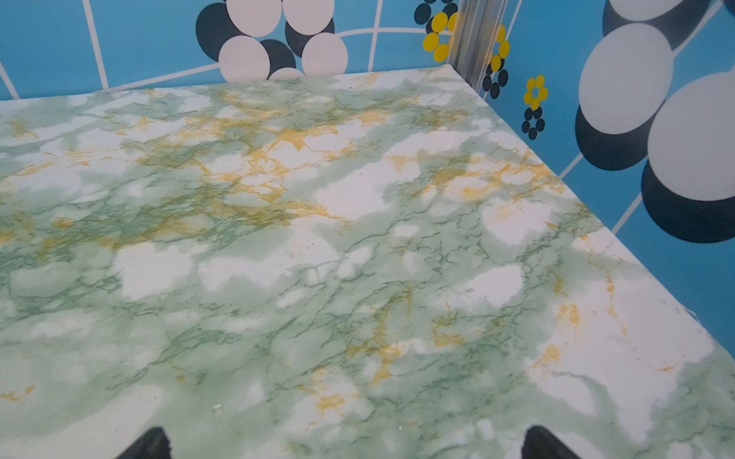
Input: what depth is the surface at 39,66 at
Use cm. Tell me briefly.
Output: Close to 32.9 cm.
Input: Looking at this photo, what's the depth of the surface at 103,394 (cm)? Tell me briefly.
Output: It's 16.1 cm away.
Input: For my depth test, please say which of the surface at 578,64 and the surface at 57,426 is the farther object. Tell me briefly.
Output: My answer is the surface at 578,64.
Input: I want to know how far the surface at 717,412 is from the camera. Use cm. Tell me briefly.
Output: Looks like 19.7 cm.
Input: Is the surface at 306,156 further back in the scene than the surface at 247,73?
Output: no
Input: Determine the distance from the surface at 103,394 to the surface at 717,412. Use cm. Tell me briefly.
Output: About 30.2 cm.
